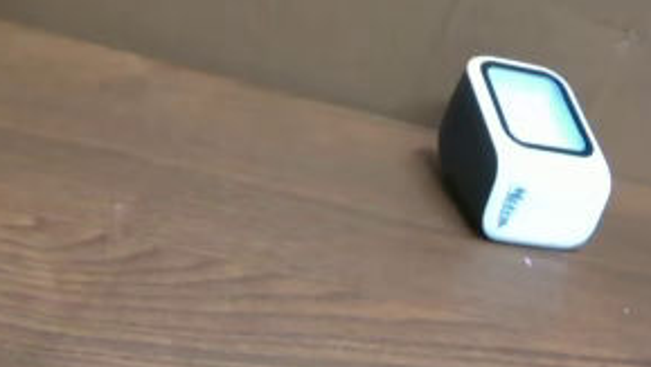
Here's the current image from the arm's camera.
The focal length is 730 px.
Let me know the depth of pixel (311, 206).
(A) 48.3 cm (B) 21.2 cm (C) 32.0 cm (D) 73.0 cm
A
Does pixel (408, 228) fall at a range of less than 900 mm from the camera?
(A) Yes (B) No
A
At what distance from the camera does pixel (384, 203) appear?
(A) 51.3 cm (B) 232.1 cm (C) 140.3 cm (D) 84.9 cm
A
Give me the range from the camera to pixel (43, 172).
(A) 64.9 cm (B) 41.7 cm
B
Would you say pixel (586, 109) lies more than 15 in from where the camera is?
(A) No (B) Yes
B
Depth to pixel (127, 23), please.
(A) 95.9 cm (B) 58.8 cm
B
